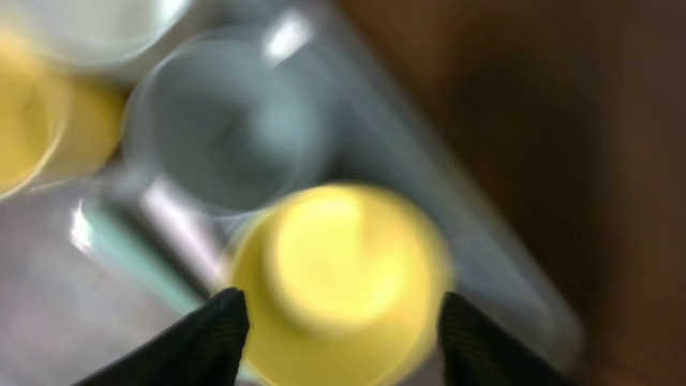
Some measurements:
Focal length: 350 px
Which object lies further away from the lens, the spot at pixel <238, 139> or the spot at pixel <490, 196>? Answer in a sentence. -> The spot at pixel <490, 196> lies farther out.
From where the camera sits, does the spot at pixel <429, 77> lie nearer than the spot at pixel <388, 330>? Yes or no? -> No
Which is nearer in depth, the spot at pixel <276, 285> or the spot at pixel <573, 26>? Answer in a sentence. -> Pretty sure it's the spot at pixel <276, 285>.
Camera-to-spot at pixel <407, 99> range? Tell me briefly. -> Looks like 255 mm.
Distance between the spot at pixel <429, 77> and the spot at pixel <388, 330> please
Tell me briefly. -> Close to 178 mm.
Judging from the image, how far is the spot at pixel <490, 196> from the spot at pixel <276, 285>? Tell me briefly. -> Approximately 176 mm.
